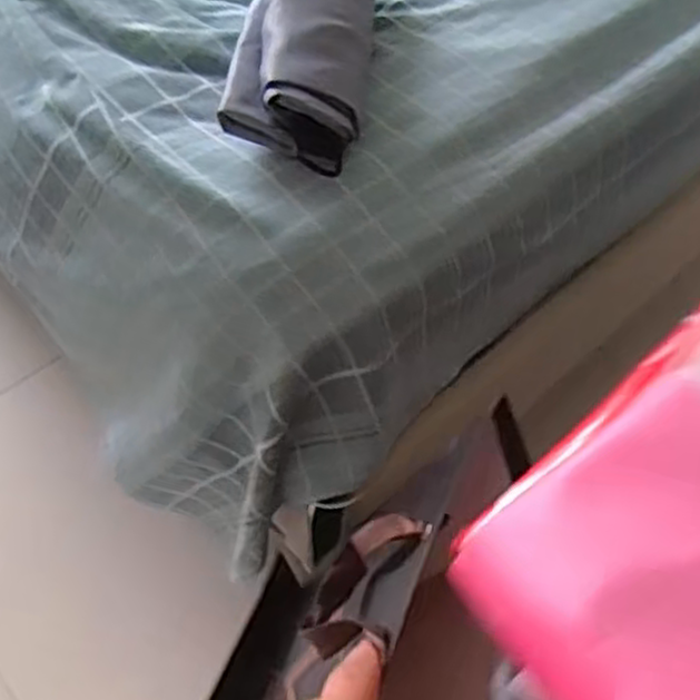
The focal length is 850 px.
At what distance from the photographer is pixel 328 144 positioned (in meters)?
0.576

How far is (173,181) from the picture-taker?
0.582m

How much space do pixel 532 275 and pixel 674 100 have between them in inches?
8.09

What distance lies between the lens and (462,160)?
625 mm

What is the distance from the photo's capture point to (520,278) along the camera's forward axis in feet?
2.285

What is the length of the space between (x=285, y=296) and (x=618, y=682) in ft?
1.147

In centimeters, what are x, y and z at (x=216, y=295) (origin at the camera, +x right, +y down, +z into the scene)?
(-9.3, -3.8, 58.7)

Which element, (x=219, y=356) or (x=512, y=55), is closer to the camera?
(x=219, y=356)

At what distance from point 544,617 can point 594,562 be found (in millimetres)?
26

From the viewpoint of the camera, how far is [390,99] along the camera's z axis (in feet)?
2.122

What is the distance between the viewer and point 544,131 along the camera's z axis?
2.194 ft

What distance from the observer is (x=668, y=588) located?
0.290 m

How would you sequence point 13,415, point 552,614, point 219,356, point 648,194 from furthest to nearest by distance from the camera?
point 13,415 → point 648,194 → point 219,356 → point 552,614

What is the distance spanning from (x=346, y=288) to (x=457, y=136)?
0.517 feet

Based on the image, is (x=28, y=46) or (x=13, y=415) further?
(x=13, y=415)

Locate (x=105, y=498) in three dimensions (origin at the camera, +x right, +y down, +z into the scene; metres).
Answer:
(-0.281, 0.170, 0.973)

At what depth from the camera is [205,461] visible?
0.699m

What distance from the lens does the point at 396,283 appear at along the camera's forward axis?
0.590 m

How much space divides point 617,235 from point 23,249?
53.3 cm

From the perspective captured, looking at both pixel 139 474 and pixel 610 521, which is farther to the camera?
pixel 139 474

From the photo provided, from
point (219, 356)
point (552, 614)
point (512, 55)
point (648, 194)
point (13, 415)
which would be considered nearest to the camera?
point (552, 614)

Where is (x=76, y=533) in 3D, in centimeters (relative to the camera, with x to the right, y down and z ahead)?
(-31.4, 21.0, 97.2)

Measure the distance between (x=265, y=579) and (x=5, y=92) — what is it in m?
0.438
